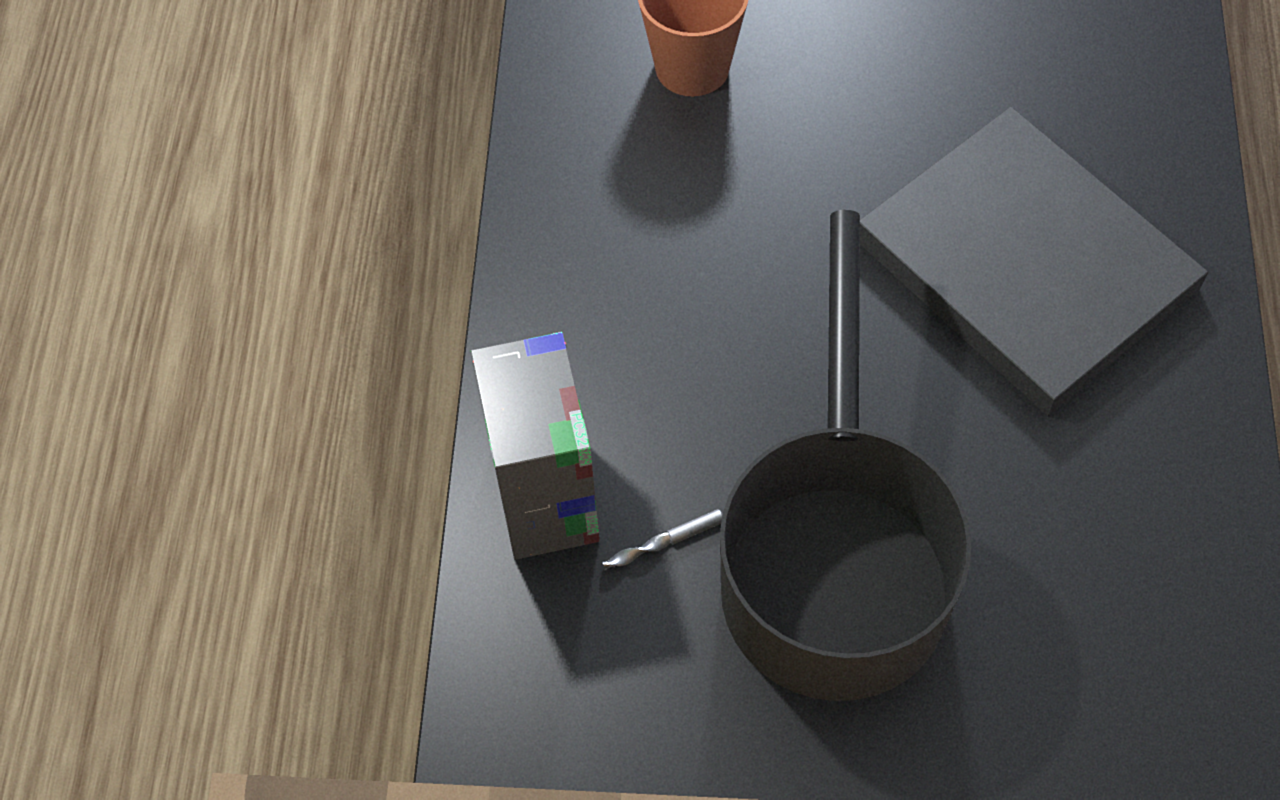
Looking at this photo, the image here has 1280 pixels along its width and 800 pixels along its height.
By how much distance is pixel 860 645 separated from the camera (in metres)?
1.268

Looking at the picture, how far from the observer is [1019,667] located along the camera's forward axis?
1.263 meters

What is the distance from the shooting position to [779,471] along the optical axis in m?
1.277

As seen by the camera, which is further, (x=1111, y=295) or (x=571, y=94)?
(x=571, y=94)

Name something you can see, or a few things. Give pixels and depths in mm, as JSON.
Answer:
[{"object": "cup", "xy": [692, 52], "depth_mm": 1440}]

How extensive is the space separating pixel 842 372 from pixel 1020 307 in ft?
0.630

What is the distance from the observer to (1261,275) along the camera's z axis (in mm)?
2295

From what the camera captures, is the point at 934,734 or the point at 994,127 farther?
the point at 994,127

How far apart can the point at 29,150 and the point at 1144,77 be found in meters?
1.561

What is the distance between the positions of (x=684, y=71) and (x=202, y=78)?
3.979 feet

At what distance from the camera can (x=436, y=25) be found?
8.257 ft

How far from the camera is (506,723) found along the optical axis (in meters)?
1.251

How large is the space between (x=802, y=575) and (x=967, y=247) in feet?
0.989

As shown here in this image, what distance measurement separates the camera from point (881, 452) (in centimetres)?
126.1

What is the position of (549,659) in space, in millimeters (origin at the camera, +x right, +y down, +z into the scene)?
(-65, 185, 1272)

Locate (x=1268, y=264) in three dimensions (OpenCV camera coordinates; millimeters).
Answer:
(812, -175, 2303)

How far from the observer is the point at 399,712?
2.042 meters

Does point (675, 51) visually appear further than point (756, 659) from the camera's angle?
Yes
